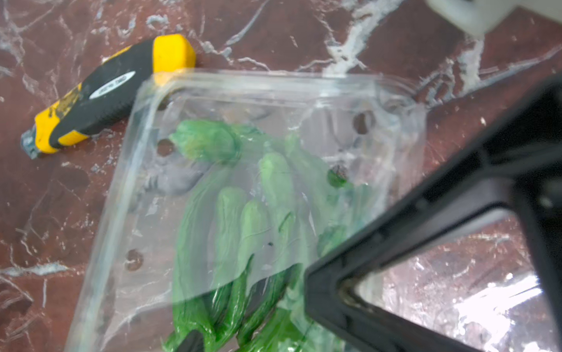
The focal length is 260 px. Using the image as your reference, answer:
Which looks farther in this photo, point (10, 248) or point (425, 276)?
point (10, 248)

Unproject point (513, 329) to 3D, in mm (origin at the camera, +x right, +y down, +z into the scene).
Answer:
(139, 86, 157)

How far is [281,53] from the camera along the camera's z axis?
7.16 inches

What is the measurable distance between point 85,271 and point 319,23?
0.24 meters

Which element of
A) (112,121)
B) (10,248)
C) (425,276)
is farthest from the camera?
(10,248)

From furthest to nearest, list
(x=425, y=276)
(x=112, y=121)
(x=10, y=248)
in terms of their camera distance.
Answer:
(x=10, y=248) → (x=112, y=121) → (x=425, y=276)

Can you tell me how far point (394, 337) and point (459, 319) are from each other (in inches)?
5.34

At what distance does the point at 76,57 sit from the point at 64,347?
0.22m

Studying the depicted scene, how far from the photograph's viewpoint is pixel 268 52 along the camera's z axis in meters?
0.18

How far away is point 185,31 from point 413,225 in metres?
0.20

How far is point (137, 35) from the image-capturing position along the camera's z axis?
0.20 metres

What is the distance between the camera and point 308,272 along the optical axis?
8.4 cm

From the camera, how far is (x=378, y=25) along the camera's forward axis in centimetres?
17.4

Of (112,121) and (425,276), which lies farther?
(112,121)

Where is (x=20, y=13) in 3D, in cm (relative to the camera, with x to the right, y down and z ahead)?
(-21.2, -12.4, 21.2)

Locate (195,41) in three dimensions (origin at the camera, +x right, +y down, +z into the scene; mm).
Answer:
(-61, -90, 190)

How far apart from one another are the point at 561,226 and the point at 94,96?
0.23 metres

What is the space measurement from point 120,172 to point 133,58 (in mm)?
77

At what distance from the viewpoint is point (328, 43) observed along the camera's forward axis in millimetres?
178

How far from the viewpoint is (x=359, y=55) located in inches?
6.89

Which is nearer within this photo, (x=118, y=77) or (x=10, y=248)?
(x=118, y=77)

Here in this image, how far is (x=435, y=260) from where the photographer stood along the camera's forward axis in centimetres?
16.4

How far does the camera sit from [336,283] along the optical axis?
0.253 ft
